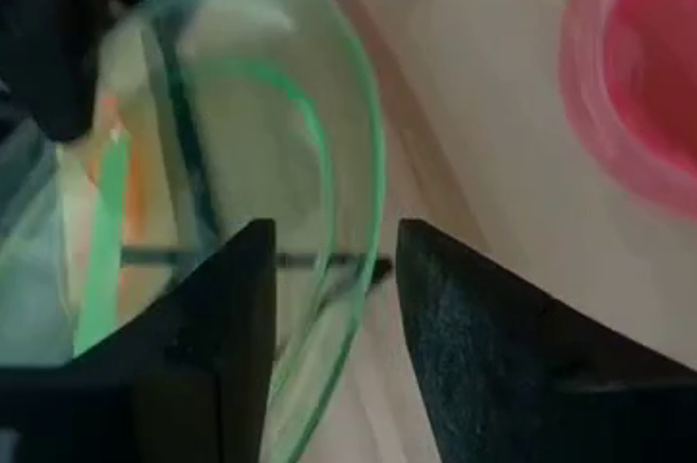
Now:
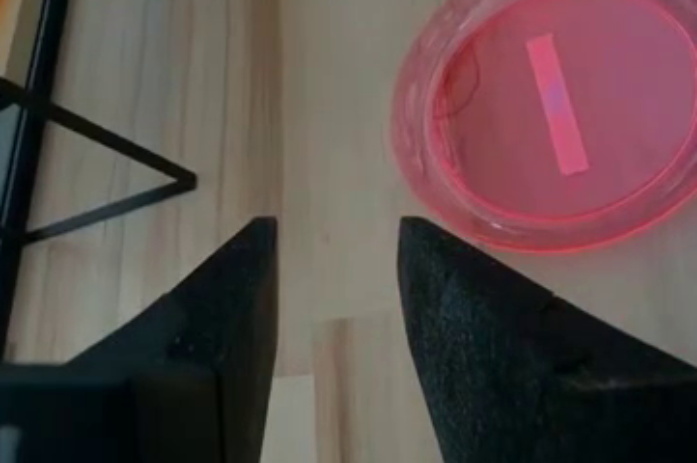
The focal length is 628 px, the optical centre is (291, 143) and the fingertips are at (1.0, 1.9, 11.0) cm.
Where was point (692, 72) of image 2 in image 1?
out of view
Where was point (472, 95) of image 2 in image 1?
[646, 60]
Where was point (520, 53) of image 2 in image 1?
out of view
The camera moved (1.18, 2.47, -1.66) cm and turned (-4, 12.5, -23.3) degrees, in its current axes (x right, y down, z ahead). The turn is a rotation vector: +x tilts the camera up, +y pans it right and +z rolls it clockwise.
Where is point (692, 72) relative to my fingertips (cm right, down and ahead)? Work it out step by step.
Same point in image 1: out of view, so can't triangulate
Estimated depth ≈ 26.5 cm
Right of the camera ≈ 17.1 cm
Down from the camera ≈ -3.1 cm
From the fingertips = (right, down, depth) - fingertips = (17.1, -3.1, 26.5) - (1.0, 1.9, 11.0) = (16.1, -5.0, 15.5) cm
Between the fingers? no
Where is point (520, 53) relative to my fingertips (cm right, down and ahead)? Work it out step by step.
Same point in image 1: out of view, so can't triangulate
Estimated depth ≈ 31.7 cm
Right of the camera = (x - centre x) * depth / focal length = (520 - 291) * 31.7 / 628 = 11.6 cm
Down from the camera = (y - centre y) * depth / focal length = (53 - 143) * 31.7 / 628 = -4.5 cm
From the fingertips = (right, down, depth) - fingertips = (11.6, -4.5, 31.7) - (1.0, 1.9, 11.0) = (10.6, -6.4, 20.7) cm
Between the fingers? no
